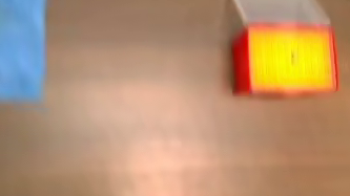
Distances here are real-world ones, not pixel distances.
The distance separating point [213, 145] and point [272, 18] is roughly 21.5 centimeters.
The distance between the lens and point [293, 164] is 51.1 centimeters.
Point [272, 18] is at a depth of 53.1 centimeters.
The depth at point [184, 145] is 47.2 centimeters.
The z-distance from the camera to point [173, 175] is 46.2 centimeters.
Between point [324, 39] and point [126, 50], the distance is 26.7 centimeters.
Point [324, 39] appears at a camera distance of 47.9 centimeters.
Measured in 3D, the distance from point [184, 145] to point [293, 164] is 16.6 centimeters.
